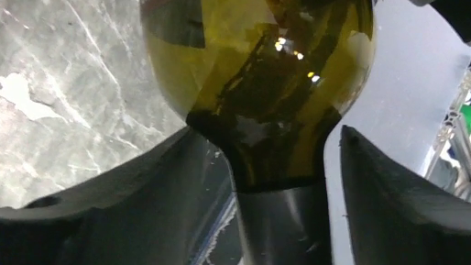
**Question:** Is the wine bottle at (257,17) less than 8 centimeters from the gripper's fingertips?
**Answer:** Yes

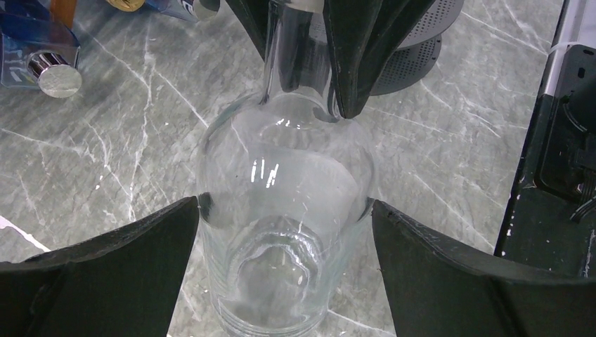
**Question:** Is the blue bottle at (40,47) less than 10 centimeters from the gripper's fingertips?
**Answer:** No

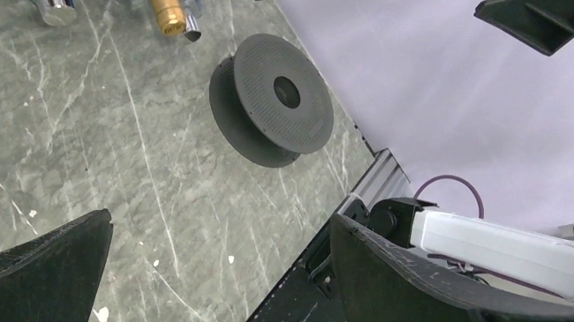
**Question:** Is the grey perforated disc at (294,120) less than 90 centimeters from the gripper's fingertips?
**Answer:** Yes

